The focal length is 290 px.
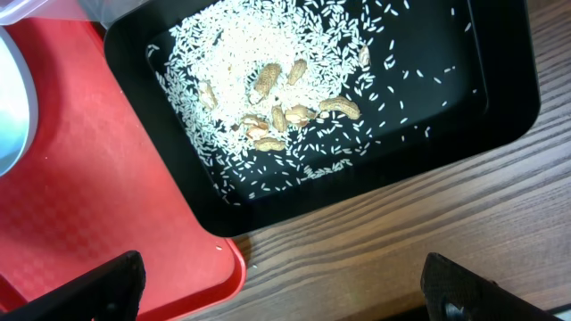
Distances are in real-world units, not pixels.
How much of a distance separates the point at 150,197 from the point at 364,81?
0.745 ft

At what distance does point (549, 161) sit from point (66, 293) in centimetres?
33.4

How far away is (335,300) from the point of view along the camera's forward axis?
314 mm

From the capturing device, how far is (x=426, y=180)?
0.855 feet

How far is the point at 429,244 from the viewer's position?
0.927ft

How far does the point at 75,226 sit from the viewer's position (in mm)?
305

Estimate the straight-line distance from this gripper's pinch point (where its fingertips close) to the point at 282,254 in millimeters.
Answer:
213

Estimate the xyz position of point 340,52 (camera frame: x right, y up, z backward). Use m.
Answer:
(0.045, 0.084, -0.226)

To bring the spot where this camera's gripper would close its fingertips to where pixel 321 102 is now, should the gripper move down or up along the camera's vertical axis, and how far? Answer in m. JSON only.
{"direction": "up", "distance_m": 0.082}

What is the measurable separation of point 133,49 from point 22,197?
0.211 metres

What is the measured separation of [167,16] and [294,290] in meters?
0.285

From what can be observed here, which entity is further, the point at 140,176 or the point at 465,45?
the point at 140,176

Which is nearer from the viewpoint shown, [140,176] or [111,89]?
[111,89]

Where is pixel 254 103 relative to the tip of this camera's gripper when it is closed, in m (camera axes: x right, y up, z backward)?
(-0.023, 0.082, -0.149)

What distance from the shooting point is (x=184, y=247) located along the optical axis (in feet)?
0.993

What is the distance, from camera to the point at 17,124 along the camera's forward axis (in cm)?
26.8

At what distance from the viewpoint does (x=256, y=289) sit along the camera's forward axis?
316 millimetres

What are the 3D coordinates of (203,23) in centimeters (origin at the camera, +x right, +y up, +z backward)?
(-6.2, 10.7, -22.7)

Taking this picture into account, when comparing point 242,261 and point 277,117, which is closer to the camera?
point 277,117

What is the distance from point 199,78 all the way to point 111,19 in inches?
3.01

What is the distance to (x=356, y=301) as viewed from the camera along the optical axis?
312 mm

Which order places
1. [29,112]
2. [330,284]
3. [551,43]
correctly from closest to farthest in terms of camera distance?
1. [551,43]
2. [29,112]
3. [330,284]

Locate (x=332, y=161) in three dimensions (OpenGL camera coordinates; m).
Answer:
(0.044, -0.002, -0.259)

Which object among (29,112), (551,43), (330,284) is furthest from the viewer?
(330,284)

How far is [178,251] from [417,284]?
252 millimetres

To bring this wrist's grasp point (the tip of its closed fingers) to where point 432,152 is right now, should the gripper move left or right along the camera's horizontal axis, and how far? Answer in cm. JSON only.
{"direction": "right", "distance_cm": 12.4}

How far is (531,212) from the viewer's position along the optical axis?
264 mm
